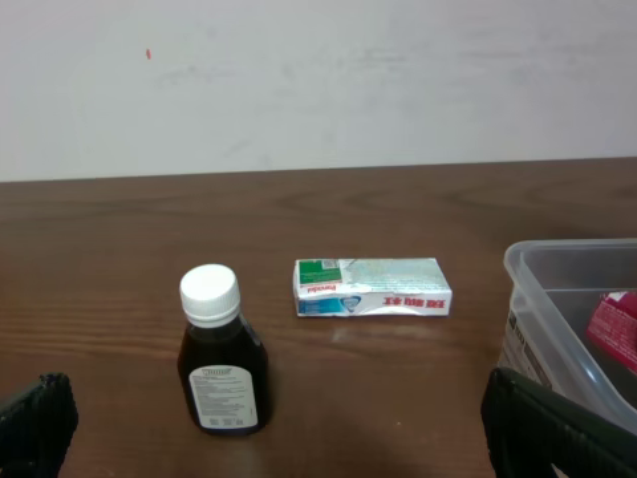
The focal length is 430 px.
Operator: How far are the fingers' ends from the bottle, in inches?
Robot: 5.6 inches
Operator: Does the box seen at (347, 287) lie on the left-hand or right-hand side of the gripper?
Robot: right
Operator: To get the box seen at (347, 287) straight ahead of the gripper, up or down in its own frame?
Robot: down
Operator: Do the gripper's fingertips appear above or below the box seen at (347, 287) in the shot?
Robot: below
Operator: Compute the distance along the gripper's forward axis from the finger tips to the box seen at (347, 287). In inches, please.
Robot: 8.4 inches
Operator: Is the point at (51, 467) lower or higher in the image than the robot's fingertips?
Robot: lower
